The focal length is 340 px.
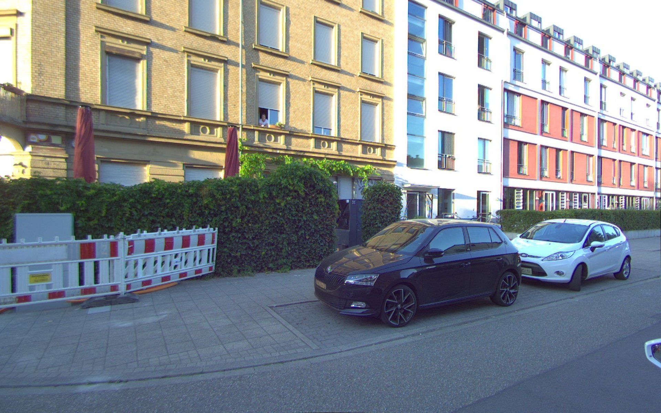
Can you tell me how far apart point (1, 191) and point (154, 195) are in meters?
2.37

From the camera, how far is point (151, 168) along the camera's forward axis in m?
13.3

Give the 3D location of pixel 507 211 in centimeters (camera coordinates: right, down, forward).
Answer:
(906, 14, 1761)

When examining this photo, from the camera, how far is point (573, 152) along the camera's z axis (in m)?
30.8

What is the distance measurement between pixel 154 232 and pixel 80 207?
5.26 feet

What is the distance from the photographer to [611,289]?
7.24 metres

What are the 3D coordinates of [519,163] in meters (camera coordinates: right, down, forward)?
(14.64, -3.39, 26.59)

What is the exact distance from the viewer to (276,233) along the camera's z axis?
8565mm

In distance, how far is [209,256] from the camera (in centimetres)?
767

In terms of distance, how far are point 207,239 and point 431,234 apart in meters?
4.85

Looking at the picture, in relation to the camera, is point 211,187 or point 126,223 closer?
point 126,223

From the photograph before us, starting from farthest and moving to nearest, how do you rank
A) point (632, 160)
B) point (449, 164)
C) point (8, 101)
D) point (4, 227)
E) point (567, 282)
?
point (632, 160), point (449, 164), point (8, 101), point (567, 282), point (4, 227)

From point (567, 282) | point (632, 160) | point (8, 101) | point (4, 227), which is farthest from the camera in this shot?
point (632, 160)

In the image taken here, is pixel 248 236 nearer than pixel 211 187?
No

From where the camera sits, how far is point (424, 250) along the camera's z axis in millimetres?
5211

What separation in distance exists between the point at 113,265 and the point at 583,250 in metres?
9.41

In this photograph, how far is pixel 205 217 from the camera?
25.3 feet

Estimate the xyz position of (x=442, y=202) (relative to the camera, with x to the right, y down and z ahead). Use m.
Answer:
(8.07, -0.42, 24.89)

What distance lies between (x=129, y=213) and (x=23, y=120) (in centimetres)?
780

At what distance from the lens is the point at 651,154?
133ft

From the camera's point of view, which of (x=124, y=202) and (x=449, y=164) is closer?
(x=124, y=202)

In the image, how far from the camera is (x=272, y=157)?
1569 centimetres

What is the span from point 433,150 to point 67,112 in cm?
1823
